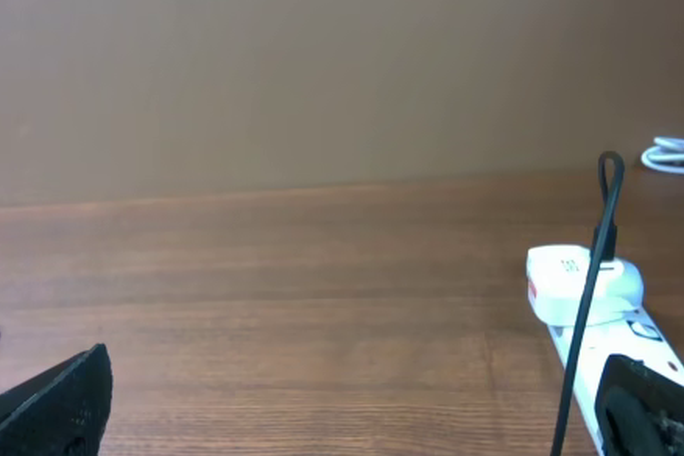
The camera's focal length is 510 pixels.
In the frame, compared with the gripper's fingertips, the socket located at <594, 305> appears higher.
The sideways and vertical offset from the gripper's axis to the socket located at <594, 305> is 15.3 cm right and 12.9 cm down.
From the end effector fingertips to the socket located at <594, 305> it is 27.9 cm.
